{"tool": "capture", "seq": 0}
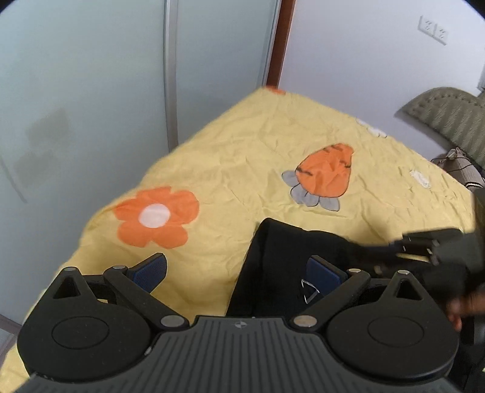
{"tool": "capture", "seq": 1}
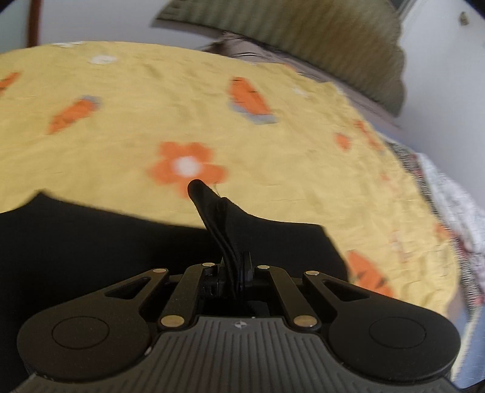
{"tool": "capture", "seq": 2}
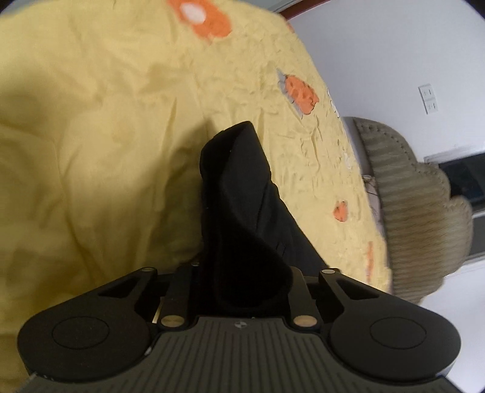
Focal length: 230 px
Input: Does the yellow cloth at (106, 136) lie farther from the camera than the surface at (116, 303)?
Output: Yes
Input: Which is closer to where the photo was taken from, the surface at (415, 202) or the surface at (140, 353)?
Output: The surface at (140, 353)
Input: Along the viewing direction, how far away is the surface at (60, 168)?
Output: 9.4 centimetres
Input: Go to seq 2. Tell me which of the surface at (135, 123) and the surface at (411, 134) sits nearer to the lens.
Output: The surface at (135, 123)
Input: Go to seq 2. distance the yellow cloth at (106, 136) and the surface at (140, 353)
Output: 12.2 centimetres
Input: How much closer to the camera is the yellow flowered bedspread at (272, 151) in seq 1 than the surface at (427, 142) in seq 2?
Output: 65.5 centimetres
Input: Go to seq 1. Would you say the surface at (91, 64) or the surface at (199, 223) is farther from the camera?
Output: The surface at (91, 64)
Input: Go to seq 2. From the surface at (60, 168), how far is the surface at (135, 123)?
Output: 6.0 centimetres
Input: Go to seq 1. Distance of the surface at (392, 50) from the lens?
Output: 109.1 centimetres
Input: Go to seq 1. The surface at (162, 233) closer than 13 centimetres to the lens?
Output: No
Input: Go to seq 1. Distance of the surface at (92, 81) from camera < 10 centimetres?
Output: No
